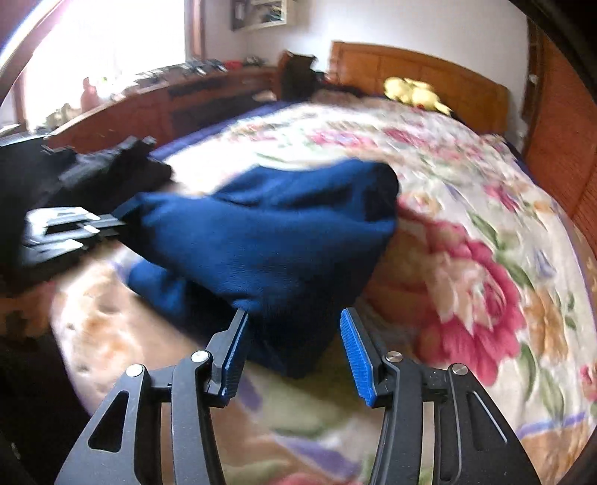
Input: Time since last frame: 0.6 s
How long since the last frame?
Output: 0.6 s
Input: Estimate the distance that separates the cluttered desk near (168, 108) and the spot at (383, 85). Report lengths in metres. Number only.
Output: 1.259
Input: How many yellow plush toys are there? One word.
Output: One
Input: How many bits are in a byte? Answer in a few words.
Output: Eight bits
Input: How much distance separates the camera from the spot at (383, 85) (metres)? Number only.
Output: 1.096
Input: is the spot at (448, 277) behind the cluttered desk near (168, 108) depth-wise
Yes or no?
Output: No.
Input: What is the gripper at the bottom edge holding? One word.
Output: Nothing
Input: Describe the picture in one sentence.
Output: A dark blue garment lies on a bed with a floral cover, with black gripper fingers in front and a cluttered desk by the window behind.
